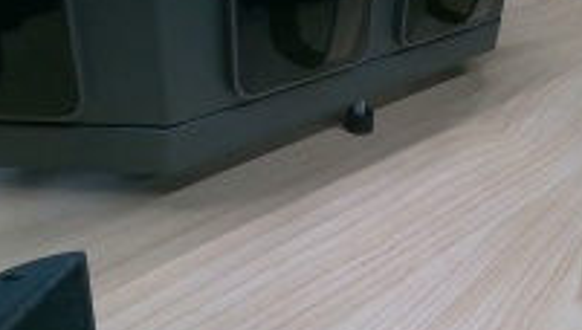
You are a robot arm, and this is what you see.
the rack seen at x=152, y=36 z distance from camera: 0.252 metres
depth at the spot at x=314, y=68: 0.305 metres
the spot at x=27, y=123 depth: 0.274 metres
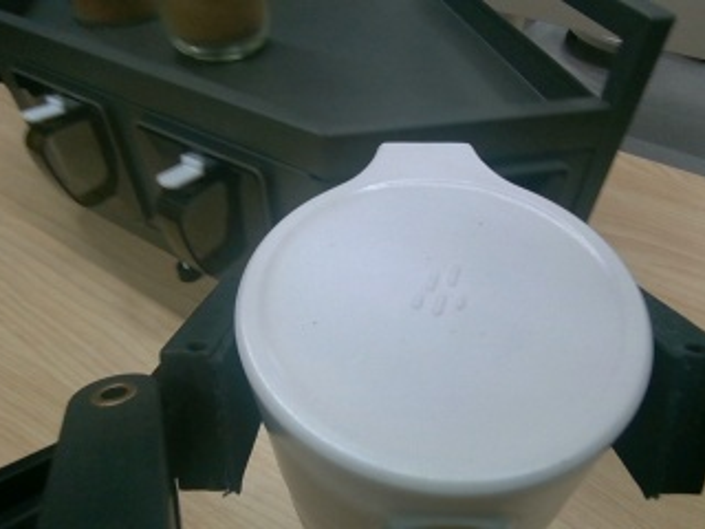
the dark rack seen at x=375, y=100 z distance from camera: 0.268 metres
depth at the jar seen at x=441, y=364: 0.067 metres
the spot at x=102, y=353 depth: 0.321 metres
